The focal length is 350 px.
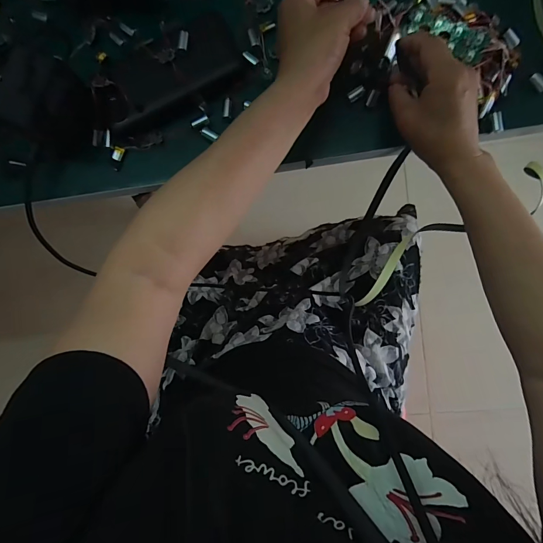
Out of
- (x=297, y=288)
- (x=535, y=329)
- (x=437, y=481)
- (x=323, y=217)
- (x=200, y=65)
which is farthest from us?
(x=323, y=217)

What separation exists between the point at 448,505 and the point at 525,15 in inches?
17.54

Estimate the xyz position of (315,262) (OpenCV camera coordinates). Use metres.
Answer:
(0.082, -0.017, 0.652)

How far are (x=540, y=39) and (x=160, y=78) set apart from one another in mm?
383

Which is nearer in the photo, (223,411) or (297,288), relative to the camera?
(223,411)

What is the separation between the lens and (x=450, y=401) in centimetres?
99.4

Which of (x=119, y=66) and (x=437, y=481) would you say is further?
(x=119, y=66)

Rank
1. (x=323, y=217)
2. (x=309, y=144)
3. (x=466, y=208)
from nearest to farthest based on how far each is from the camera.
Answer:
(x=466, y=208) → (x=309, y=144) → (x=323, y=217)

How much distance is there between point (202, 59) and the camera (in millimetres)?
360

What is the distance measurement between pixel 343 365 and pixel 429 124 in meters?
0.284

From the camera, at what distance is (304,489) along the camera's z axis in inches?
7.78

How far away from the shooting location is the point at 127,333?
0.779 ft

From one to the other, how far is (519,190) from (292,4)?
1.416 metres

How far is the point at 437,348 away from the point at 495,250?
2.678 ft

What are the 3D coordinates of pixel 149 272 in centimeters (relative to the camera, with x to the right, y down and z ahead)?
(-8.8, 0.1, 25.4)

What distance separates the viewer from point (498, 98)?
349 mm

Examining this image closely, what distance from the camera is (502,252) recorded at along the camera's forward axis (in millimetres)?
289

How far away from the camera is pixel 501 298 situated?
11.70 inches

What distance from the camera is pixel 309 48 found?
27.4 cm

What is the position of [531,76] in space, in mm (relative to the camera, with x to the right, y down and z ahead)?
(258, -193, 348)

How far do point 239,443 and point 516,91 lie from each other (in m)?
0.410

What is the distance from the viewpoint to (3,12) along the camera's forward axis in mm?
397

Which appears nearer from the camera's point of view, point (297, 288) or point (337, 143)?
point (337, 143)
